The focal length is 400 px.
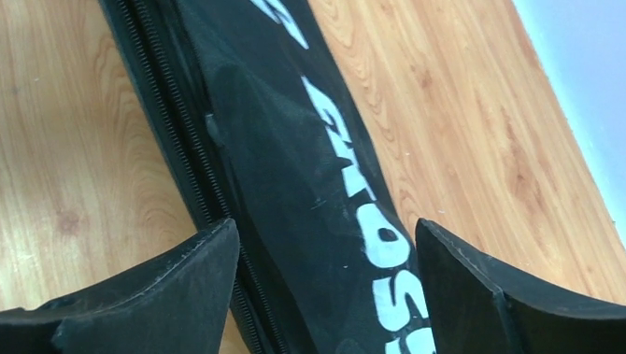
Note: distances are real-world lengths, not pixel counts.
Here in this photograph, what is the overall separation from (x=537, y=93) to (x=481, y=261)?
0.515 m

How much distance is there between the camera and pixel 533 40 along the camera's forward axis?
561mm

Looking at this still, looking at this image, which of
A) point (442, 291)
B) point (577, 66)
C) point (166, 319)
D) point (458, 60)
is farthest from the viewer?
point (577, 66)

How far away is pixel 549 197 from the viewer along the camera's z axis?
0.467m

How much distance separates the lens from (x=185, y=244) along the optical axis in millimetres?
122

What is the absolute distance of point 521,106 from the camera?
49.6cm

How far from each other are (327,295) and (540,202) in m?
0.334

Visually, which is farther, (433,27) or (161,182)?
(433,27)

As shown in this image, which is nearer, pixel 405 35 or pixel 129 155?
pixel 129 155

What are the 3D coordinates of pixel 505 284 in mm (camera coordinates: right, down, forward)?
(42, 23, 84)

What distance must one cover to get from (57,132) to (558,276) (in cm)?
48.8

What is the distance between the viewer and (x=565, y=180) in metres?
0.493

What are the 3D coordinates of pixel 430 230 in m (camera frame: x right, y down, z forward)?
(0.039, 0.018, 0.132)

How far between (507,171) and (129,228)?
0.388 meters

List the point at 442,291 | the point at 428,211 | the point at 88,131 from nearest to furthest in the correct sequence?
the point at 442,291
the point at 88,131
the point at 428,211

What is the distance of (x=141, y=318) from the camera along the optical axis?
0.248 feet

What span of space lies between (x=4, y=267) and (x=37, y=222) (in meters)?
0.028

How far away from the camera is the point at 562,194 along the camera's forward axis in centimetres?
48.1

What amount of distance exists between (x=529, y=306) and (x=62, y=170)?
26.6 cm

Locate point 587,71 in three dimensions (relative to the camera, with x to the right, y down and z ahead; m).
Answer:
(0.376, -0.145, 0.529)

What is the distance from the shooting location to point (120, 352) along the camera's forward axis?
0.068 metres

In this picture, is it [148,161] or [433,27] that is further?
[433,27]

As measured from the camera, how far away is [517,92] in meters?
0.501
